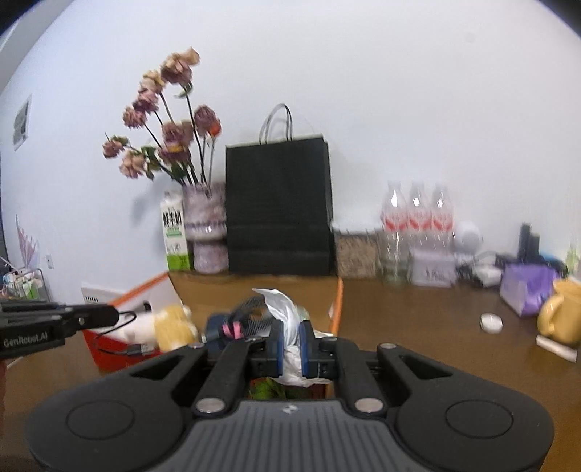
Prompt: Give a pixel on a milk carton, and its distance along the optical axis in centimetres.
Response: (x=176, y=236), 72 centimetres

Prompt: At which pixel can you see a crumpled white tissue, and how far away, in centimetres?
Response: (x=281, y=309), 14 centimetres

Prompt: How far away from the viewer does the spot at (x=171, y=216) sit? No need to be exact.
Response: 71 centimetres.

Prompt: Locate the red-orange cardboard box and estimate the distance from the camera (centimetres).
Response: (x=340, y=298), 34 centimetres

